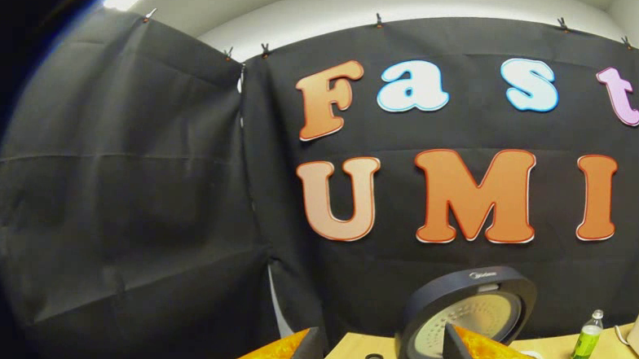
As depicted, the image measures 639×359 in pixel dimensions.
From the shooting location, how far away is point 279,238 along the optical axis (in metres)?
1.10

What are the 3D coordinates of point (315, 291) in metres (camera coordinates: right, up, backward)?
(-0.039, -0.565, -1.080)

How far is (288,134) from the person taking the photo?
1075mm

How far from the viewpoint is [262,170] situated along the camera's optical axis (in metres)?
1.12

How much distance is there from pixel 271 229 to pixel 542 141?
3.617ft

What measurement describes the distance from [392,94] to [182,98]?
76.7cm

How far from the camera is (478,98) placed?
27.48 inches

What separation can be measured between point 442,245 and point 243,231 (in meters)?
0.77

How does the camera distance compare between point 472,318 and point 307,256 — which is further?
point 307,256

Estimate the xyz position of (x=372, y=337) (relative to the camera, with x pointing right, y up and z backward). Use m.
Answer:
(0.168, -0.647, -0.767)

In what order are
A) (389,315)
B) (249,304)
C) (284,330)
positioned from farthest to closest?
1. (284,330)
2. (249,304)
3. (389,315)

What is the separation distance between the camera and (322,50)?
40.01 inches

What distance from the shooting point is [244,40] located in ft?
3.85

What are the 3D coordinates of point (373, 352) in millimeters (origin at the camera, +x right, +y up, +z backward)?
(147, -634, -655)

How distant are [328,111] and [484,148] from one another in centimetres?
57.7

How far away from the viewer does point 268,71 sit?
3.794 feet

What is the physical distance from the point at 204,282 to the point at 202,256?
100 millimetres

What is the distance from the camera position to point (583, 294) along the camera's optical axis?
0.43 m

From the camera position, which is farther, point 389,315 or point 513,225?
point 389,315

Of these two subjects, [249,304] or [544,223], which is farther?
[249,304]

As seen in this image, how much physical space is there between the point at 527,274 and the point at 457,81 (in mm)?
765

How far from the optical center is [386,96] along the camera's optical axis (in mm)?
861

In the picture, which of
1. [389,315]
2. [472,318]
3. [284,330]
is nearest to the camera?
[472,318]
